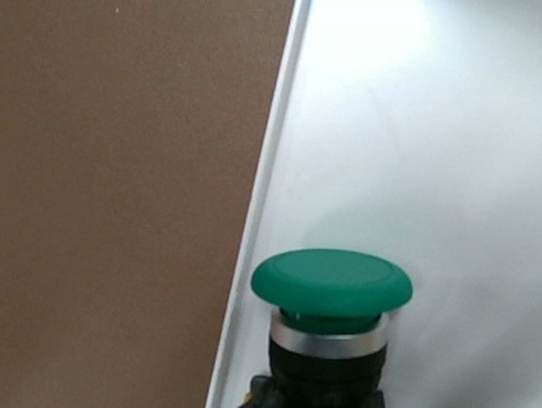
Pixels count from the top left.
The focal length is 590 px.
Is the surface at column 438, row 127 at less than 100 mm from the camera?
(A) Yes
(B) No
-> (B) No
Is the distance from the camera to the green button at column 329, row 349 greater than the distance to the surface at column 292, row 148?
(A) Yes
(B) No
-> (B) No
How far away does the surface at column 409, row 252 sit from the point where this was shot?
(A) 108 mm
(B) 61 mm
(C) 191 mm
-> (C) 191 mm
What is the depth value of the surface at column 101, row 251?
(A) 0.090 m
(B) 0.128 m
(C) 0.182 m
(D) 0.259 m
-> (D) 0.259 m
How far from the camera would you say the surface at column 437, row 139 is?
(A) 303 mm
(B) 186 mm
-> (B) 186 mm
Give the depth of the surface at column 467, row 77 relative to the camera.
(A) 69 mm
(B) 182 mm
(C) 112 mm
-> (B) 182 mm
